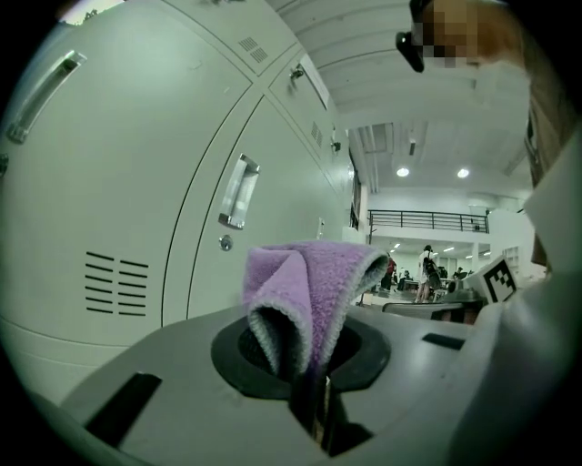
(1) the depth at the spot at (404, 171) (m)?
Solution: approx. 3.831 metres
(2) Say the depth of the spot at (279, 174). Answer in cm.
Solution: approx. 25.1 centimetres
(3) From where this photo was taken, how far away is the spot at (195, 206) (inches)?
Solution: approx. 5.3 inches
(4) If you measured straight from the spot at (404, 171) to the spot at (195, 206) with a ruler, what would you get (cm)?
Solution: approx. 584.6 centimetres
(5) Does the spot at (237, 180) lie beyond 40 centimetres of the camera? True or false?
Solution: false
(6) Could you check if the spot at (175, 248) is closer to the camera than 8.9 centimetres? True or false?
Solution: false
